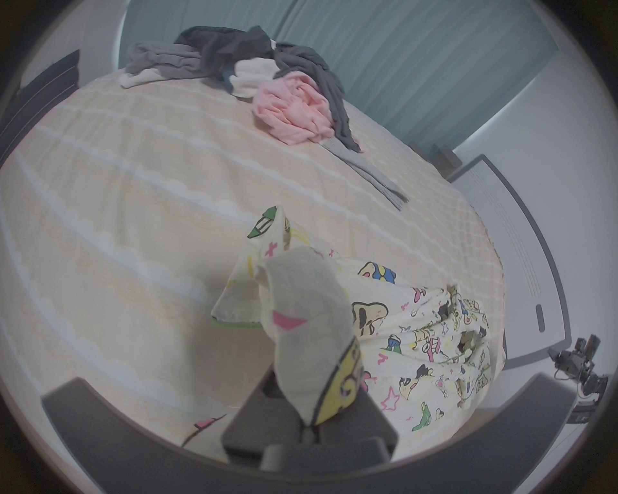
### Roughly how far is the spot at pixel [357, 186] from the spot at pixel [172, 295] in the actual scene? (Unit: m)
0.301 meters

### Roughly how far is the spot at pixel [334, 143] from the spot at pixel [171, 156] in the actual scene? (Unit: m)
0.287 meters

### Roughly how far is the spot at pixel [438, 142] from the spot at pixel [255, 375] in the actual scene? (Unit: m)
2.032 meters

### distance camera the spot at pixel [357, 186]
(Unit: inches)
11.2 inches

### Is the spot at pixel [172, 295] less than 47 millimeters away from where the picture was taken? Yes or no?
No

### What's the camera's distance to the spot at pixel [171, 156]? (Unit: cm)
13.9 centimeters

